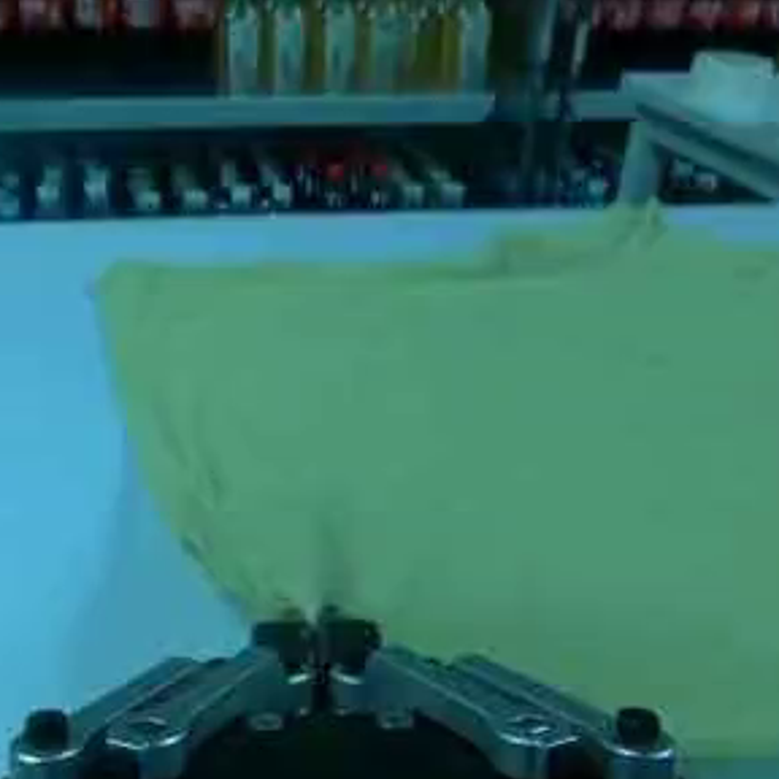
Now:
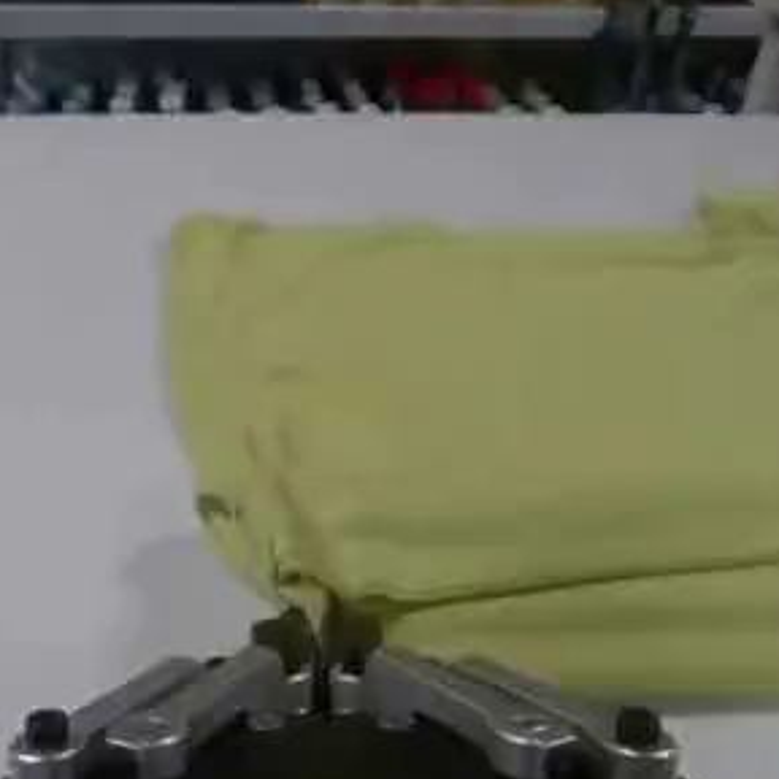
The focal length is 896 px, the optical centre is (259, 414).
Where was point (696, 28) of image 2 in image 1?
[575, 112]
